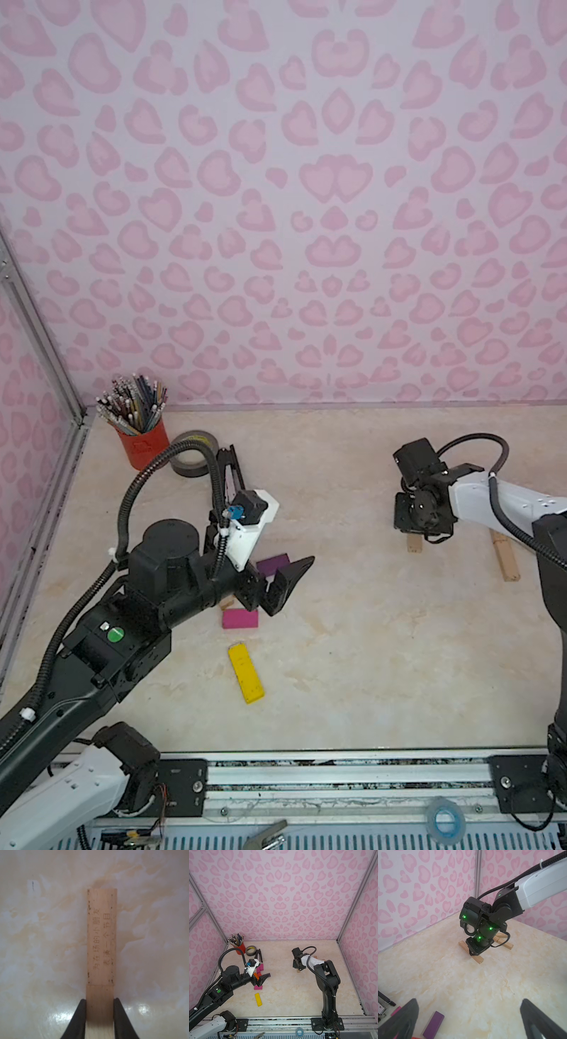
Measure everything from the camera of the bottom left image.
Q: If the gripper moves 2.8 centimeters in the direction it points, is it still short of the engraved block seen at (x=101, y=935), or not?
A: No.
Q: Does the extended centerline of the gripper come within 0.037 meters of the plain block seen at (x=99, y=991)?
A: Yes.
